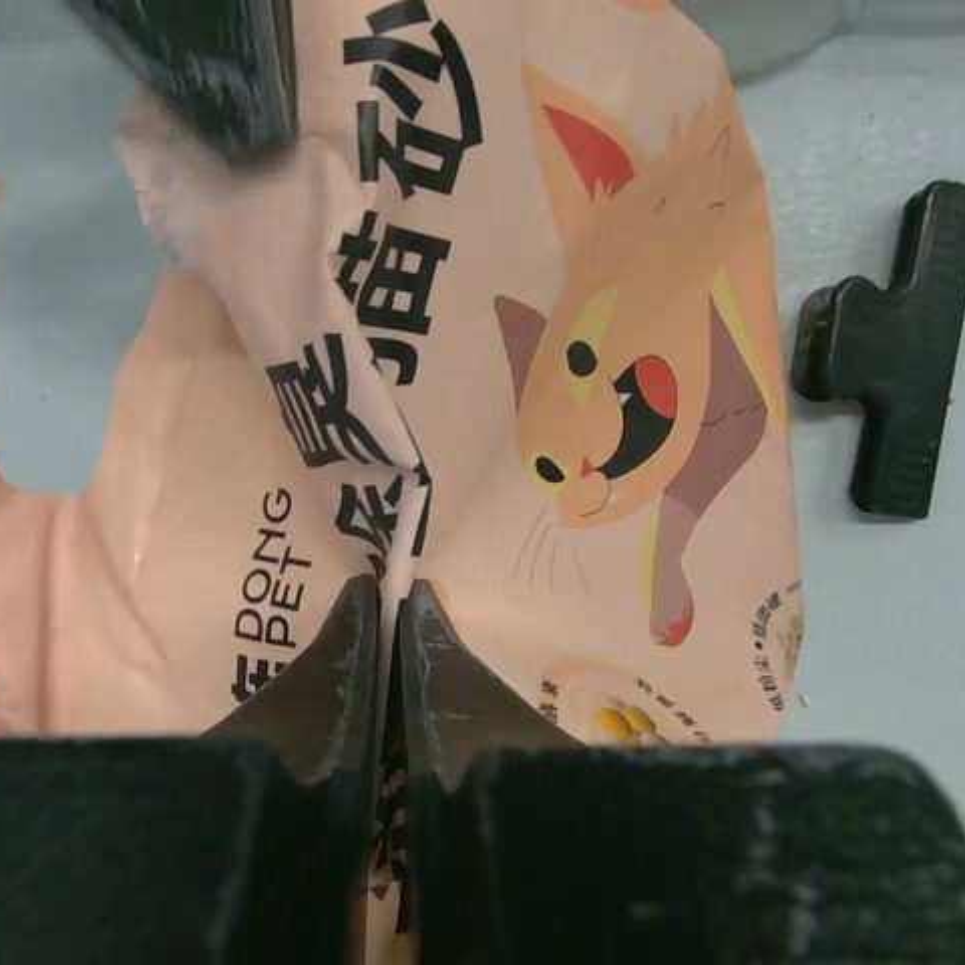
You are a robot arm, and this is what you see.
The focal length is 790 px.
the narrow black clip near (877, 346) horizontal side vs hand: Right.
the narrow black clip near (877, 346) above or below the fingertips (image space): Above.
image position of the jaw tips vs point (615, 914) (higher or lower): Higher.
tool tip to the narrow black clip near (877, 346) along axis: 10 cm.
